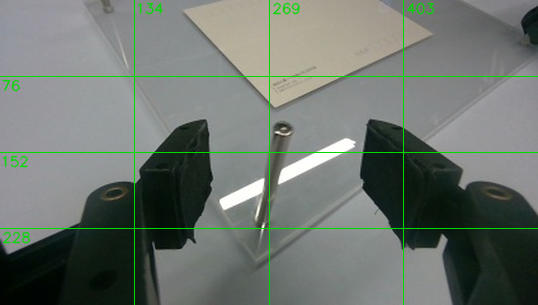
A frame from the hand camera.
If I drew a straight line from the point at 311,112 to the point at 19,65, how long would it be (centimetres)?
22.7

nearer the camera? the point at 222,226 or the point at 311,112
point at 222,226

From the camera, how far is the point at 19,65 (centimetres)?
20.9

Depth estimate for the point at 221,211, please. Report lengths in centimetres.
15.9

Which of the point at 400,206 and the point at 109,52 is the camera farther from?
point at 109,52

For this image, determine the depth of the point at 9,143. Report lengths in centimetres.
17.1

